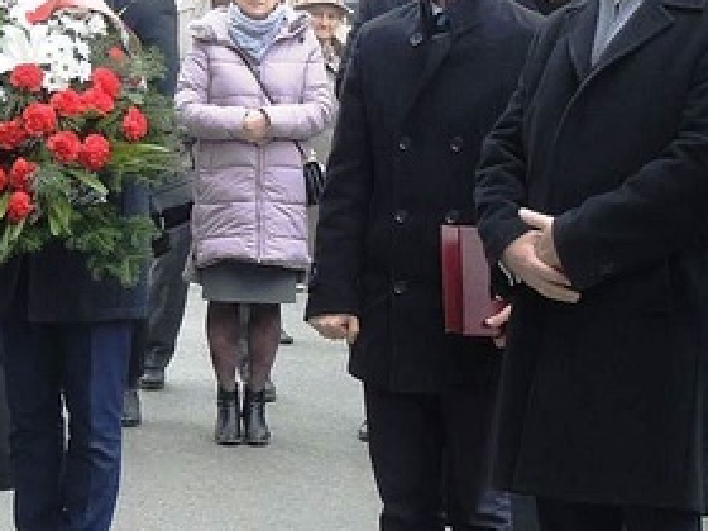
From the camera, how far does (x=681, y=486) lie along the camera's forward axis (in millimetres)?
6323

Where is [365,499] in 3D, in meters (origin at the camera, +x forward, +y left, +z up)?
(10.80, -0.04, -0.90)

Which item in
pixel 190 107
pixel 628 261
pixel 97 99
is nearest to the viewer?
pixel 628 261

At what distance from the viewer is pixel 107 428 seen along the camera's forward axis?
8419 millimetres

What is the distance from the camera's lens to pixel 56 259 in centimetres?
826

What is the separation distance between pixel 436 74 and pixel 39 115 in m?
1.39

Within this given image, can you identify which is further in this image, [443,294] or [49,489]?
[49,489]

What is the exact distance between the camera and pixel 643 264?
6.32 m

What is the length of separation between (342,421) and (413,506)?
5.59 metres

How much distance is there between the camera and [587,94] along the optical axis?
21.2 feet

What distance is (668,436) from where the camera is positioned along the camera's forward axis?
249 inches

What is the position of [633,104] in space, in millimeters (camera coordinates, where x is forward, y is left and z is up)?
(6406, -638, 367)

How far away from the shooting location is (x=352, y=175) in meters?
7.39

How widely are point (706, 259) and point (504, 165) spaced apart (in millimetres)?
572

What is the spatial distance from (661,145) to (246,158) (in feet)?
20.1

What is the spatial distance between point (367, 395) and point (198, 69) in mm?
5198

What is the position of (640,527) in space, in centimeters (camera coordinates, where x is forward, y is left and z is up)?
(644, -66, -60)

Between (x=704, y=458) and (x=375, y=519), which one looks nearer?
(x=704, y=458)

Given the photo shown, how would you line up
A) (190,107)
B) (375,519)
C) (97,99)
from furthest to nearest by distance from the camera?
(190,107), (375,519), (97,99)

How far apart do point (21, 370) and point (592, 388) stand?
2.54 m

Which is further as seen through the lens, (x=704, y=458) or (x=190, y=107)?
(x=190, y=107)

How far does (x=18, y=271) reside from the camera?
8323 mm

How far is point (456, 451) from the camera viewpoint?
725cm
